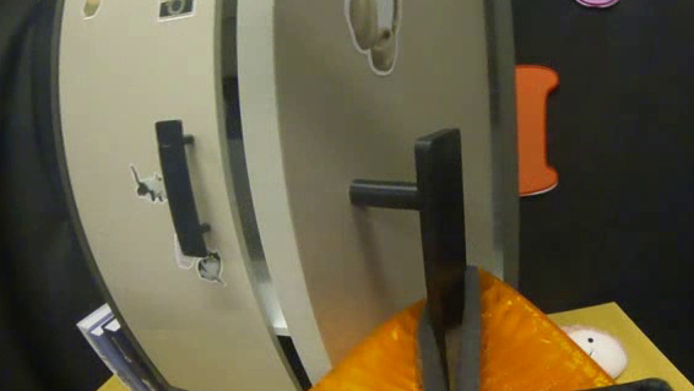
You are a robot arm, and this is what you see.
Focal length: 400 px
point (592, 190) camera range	15.0 in
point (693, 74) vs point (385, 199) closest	Point (385, 199)
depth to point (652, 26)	12.2 in
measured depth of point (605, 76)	13.5 in
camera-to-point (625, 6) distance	12.2 in
